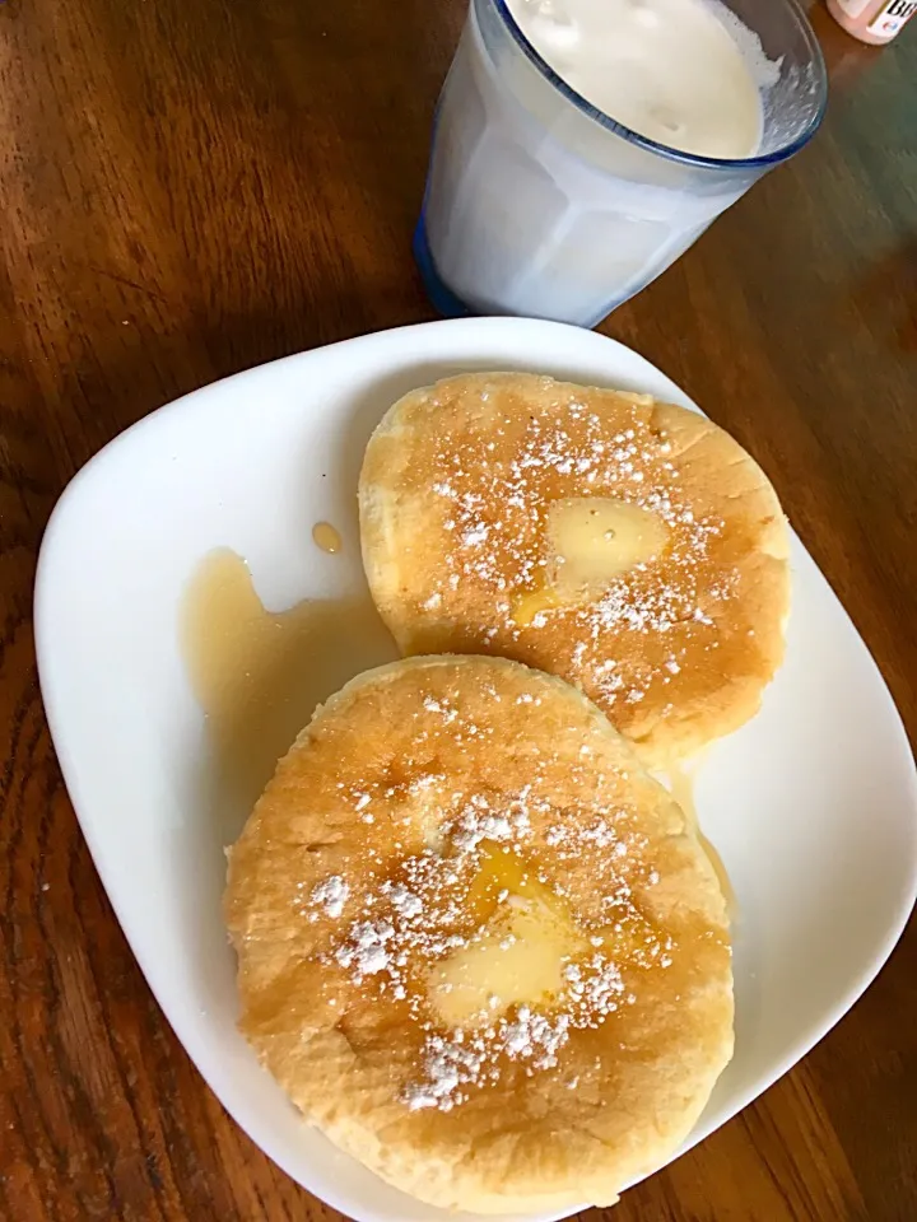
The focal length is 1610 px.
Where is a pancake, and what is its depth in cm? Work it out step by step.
Location: (482, 940)
Edges: (359, 680), (604, 1203)
Size in pixels = sqrt((604 - 359)^2 + (1203 - 680)^2) = 578 px
Real size: about 12.2 cm
Depth = focal length * real size / size in pixels = 1610 * 12.2 / 578 = 34.0 cm
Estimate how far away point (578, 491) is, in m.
0.38
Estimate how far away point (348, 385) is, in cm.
39.6
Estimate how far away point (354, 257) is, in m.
0.43
